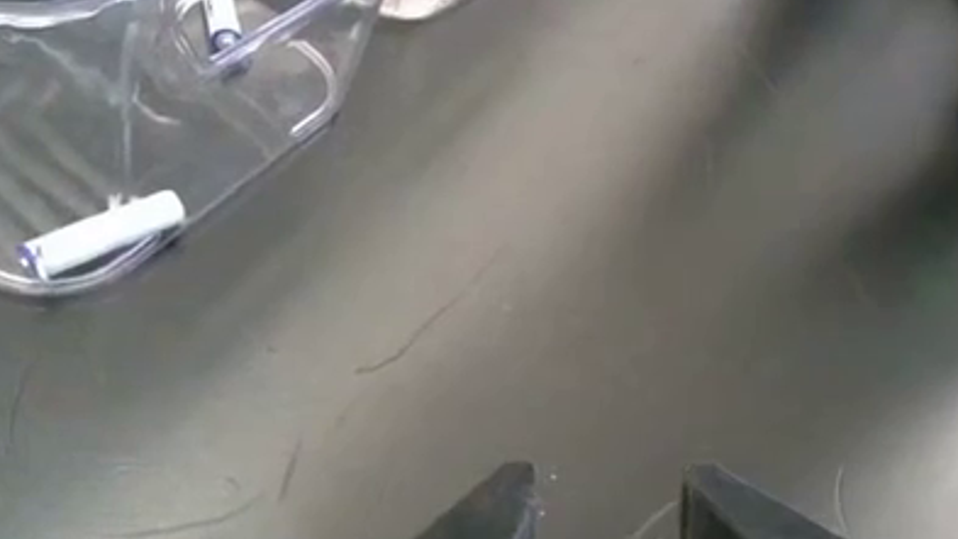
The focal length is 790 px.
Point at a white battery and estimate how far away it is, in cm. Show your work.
Location: (140, 220)
Edges: (25, 265), (179, 203)
Size in the image = sqrt((179 - 25)^2 + (265 - 203)^2) = 166 px
Real size: about 4.5 cm
Depth = focal length * real size / size in the image = 790 * 4.5 / 166 = 21.4 cm
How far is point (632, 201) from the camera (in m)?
0.334
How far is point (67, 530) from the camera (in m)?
0.196
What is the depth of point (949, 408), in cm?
34.8
